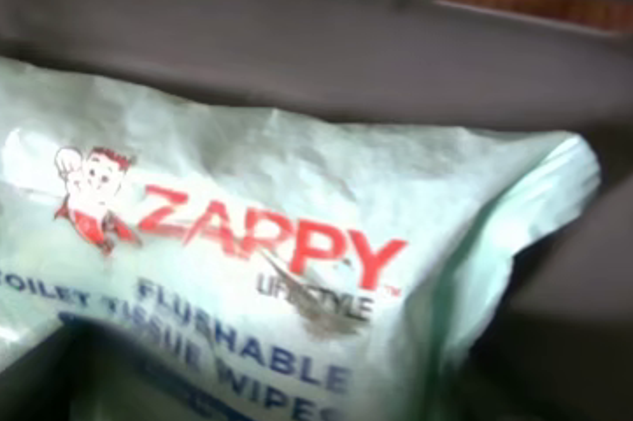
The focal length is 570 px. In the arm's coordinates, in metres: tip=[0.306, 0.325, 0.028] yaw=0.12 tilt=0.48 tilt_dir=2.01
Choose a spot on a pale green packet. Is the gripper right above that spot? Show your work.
Pale green packet: pixel (284, 242)
Spot straight below the gripper: (242, 354)
Gap right in the image: about 0.010 m
Gap up in the image: about 0.023 m
Image right, in the arm's axes = (cos(yaw), sin(yaw)) = (cos(0.12), sin(0.12)) = (0.993, 0.120)
Image up, in the arm's axes = (-sin(yaw), cos(yaw)) = (-0.120, 0.993)
Move = gap right * image right + gap up * image up = 0.010 * (0.993, 0.120) + 0.023 * (-0.120, 0.993) = (0.007, 0.024) m
Target = tip + move = (0.306, 0.325) + (0.007, 0.024) = (0.313, 0.349) m
Distance to move = sqrt(0.007^2 + 0.024^2) = 0.025 m
Lined up (within 0.02 m)? 0.025 >= 0.02, so no
